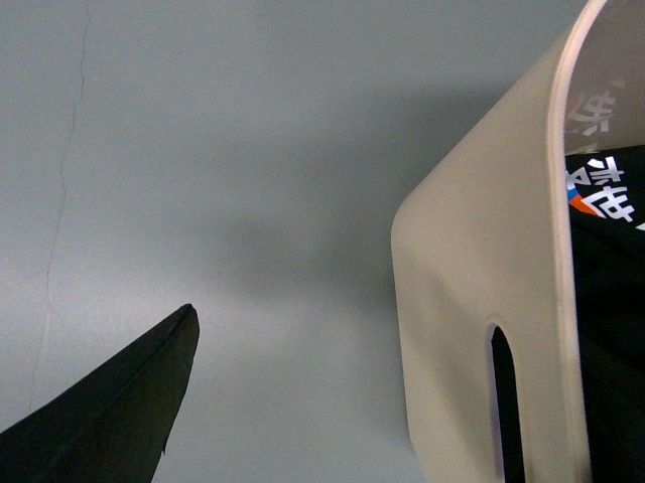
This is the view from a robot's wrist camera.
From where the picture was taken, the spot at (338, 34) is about 30 cm away.
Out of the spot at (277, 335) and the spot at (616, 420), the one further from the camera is the spot at (277, 335).
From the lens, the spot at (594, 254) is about 25 cm away.
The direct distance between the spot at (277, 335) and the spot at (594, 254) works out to 21 cm.
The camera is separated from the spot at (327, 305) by 28 cm.
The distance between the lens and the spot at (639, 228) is 24 cm.
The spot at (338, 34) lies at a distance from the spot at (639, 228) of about 24 cm.
